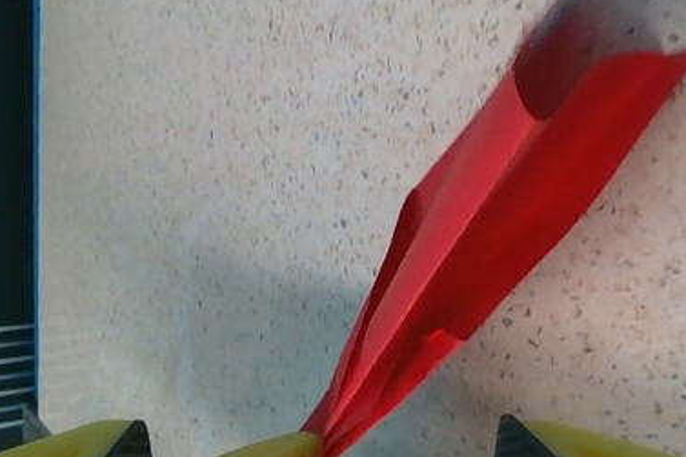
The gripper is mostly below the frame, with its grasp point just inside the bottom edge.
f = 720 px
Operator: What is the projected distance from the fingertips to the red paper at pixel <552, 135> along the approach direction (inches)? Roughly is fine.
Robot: 5 inches
